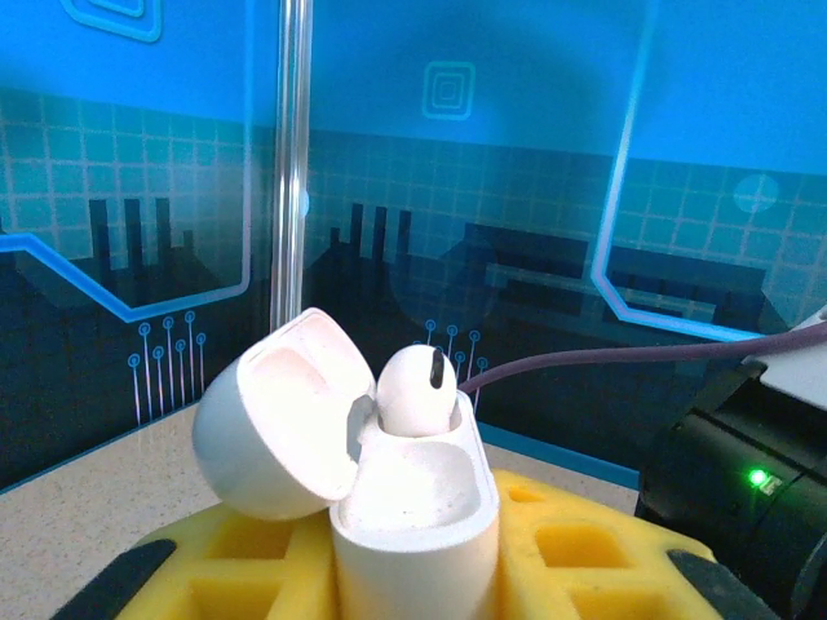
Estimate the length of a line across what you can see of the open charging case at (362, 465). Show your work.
Real span: about 4.2 cm
Opposite edges: (246, 353), (494, 592)
Span in pixels = sqrt((494 - 246)^2 + (592 - 353)^2) = 344 px
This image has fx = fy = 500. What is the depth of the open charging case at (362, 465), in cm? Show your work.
Distance from the camera = focal length * real span / span in pixels = 500 * 4.2 / 344 = 6.1 cm
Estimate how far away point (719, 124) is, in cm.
57.1
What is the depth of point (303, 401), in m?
0.068
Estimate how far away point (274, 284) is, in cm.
86.4
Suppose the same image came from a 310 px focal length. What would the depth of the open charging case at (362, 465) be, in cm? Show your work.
Distance from the camera = focal length * real span / span in pixels = 310 * 4.2 / 344 = 3.8 cm
